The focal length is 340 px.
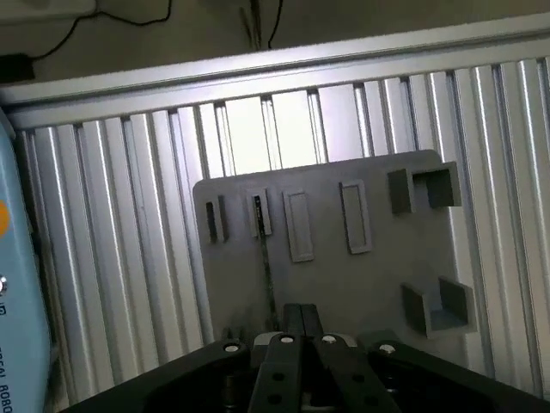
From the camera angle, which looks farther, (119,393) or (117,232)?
(117,232)

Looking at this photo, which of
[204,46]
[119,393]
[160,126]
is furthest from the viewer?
[204,46]

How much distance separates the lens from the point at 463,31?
0.285 meters

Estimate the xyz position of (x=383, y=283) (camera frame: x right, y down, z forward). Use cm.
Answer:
(9.1, 6.1, 28.0)

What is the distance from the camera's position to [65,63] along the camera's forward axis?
112.9 centimetres

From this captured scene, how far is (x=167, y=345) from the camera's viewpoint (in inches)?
11.21

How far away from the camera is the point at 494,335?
0.291m

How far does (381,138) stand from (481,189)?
0.321 ft

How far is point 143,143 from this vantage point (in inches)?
11.16

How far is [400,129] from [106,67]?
115.5 centimetres

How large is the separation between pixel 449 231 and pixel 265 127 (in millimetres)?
179

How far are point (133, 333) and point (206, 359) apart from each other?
225 mm

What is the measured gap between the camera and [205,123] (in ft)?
0.934

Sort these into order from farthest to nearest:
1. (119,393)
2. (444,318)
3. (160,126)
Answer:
1. (160,126)
2. (444,318)
3. (119,393)

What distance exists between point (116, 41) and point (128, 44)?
0.042 metres

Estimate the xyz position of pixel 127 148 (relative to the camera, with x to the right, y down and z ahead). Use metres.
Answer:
(-0.125, -0.053, 0.287)

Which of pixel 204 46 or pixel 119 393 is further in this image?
pixel 204 46

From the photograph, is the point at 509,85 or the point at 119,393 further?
the point at 509,85

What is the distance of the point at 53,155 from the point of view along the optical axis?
0.282 m

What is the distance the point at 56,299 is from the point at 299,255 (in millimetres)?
208

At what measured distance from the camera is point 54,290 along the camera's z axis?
0.927 ft

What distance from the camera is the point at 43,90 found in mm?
280

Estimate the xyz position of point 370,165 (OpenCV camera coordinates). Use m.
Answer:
(0.080, -0.037, 0.280)
